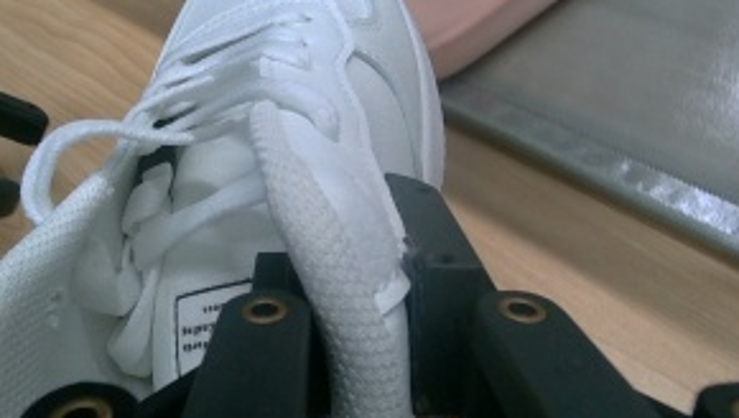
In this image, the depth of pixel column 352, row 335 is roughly 3.0 inches.
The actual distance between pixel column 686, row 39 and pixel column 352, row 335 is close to 13.3 inches.
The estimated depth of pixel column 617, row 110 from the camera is 12.2 inches.
